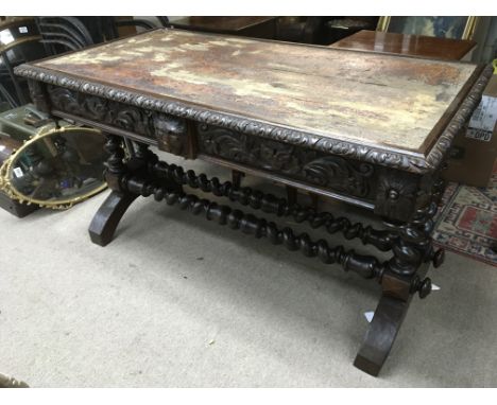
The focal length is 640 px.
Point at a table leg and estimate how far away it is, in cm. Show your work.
Location: (400, 287)
Edge pixels: (366, 372), (432, 203)
Size in the image = √((432 - 366)² + (372 - 203)²) = 181 px
Actual size ≈ 55.7 cm
Depth = focal length · actual size / size in the image = 640 · 55.7 / 181 = 197.0 cm
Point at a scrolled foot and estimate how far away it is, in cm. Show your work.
Location: (380, 335)
Edge pixels: (364, 371), (396, 299)
Size in the image = √((396 - 364)² + (371 - 299)²) = 79 px
Actual size ≈ 24.2 cm
Depth = focal length · actual size / size in the image = 640 · 24.2 / 79 = 196.1 cm
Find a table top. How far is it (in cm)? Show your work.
Location: (278, 86)
Edge pixels: (20, 67), (457, 105)
Size in the image = √((457 - 20)² + (105 - 67)²) = 439 px
Actual size ≈ 132.3 cm
Depth = focal length · actual size / size in the image = 640 · 132.3 / 439 = 192.9 cm
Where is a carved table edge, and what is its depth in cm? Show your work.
Location: (273, 130)
Edge pixels: (15, 70), (448, 146)
Size in the image = √((448 - 15)² + (146 - 70)²) = 440 px
Actual size ≈ 115.3 cm
Depth = focal length · actual size / size in the image = 640 · 115.3 / 440 = 167.7 cm
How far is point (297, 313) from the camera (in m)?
2.171
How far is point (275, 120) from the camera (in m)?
1.686
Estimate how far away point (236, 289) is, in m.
2.277
